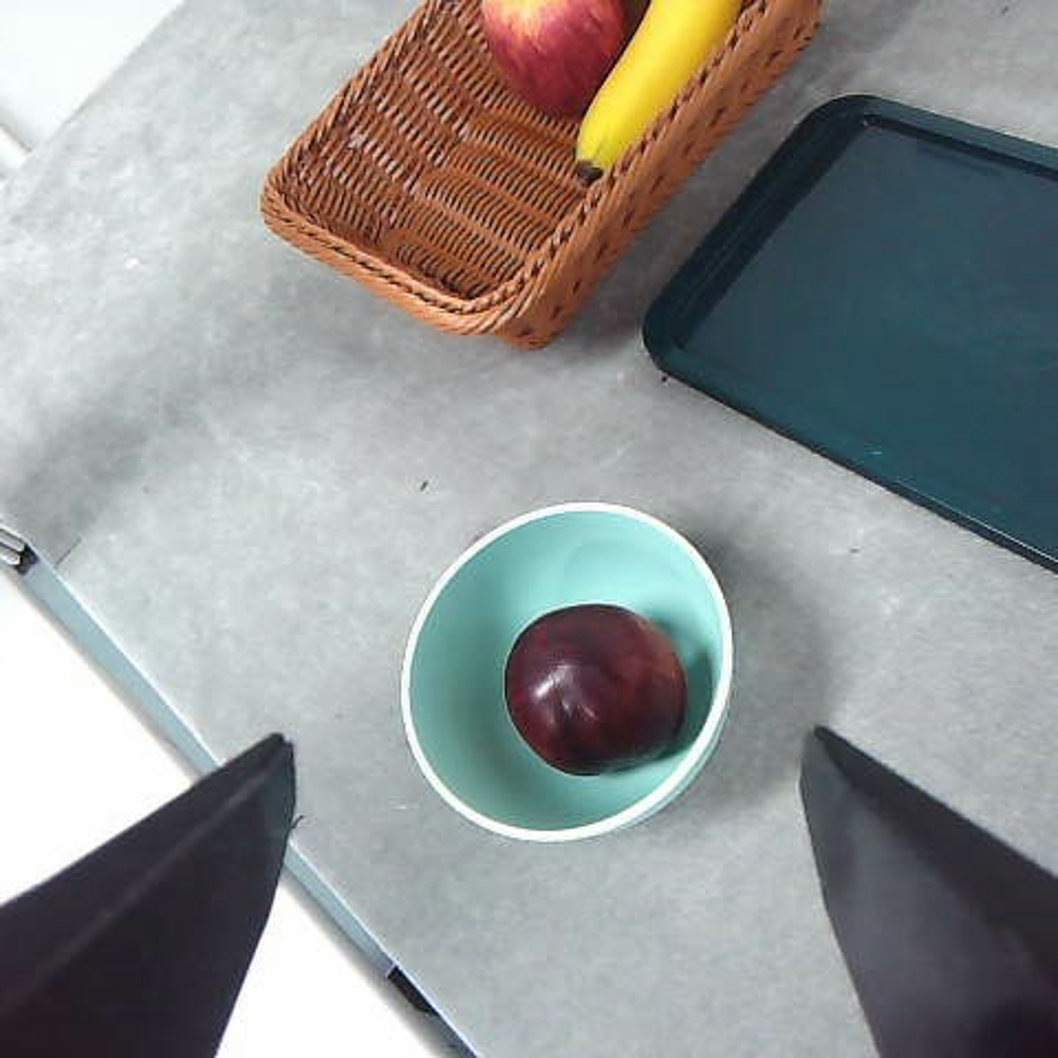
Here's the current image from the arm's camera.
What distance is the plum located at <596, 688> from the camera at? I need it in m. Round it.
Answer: That's 0.33m.
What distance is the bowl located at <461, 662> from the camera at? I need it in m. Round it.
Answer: That's 0.37m.
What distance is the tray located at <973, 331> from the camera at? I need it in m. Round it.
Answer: That's 0.40m.
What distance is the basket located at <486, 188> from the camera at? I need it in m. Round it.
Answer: That's 0.53m.
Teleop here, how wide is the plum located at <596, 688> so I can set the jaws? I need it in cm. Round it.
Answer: That'd be about 6cm.
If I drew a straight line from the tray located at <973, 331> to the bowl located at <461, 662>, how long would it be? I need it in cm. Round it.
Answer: ~24cm
